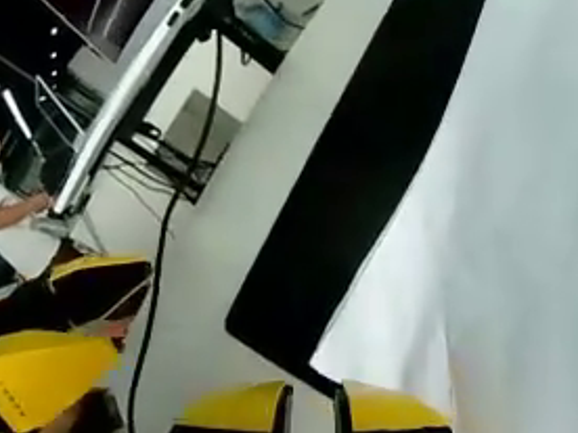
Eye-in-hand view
Given pixel column 176, row 339 and pixel column 488, row 400, the farther one from the lens is pixel column 176, row 339.
Between pixel column 532, row 419 and pixel column 11, row 241, the one lying at greater depth is pixel column 11, row 241.
The difference in camera distance, pixel column 189, row 72 minus pixel column 522, row 59, is 65.3 in.
The distance between the lens and pixel column 327, row 383 is 6.7 in.
Measured in 3D, the distance from pixel column 176, row 339 to pixel column 488, row 400 is 9.5 in.
The actual distance between pixel column 327, row 383 and pixel column 522, row 59 is close to 6.5 in.
